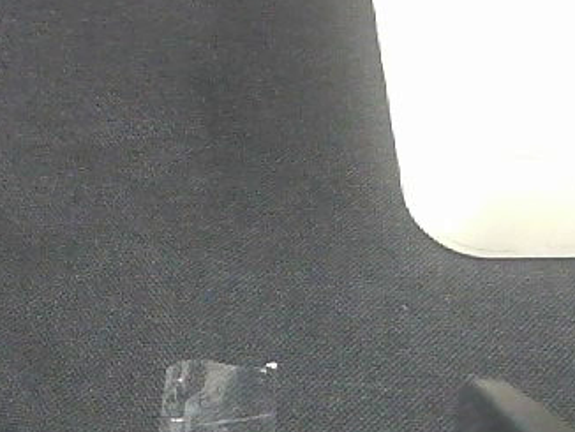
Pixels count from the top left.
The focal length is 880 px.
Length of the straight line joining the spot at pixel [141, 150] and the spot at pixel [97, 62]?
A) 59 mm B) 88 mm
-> A
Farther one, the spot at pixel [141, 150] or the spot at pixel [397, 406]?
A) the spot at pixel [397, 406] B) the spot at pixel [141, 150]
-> B
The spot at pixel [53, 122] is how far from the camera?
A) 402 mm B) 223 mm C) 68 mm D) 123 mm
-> A
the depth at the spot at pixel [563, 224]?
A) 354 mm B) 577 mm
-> A
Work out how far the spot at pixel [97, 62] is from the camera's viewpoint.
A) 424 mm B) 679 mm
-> A
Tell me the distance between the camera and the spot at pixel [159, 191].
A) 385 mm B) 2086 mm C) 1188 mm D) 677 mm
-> A
